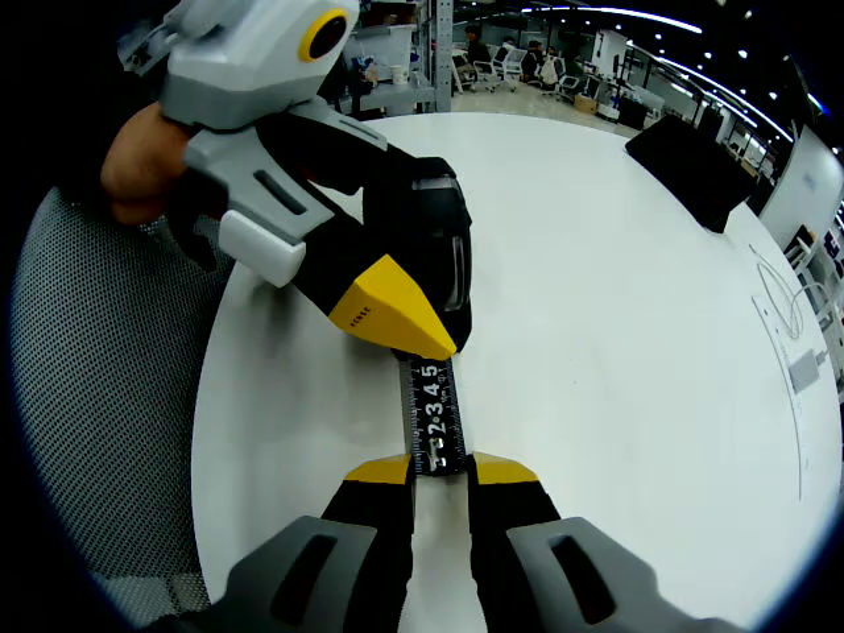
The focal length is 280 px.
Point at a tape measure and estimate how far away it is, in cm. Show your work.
Location: (429, 389)
Edges: (405, 418), (458, 410)
Apparent size = √((458 - 405)² + (418 - 410)²) = 54 px
Physical size ≈ 2.4 cm
Distance = focal length × physical size / apparent size = 280 × 2.4 / 54 = 12.4 cm
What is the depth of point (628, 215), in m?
0.231
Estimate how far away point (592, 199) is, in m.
0.241
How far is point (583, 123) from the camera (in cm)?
238.9
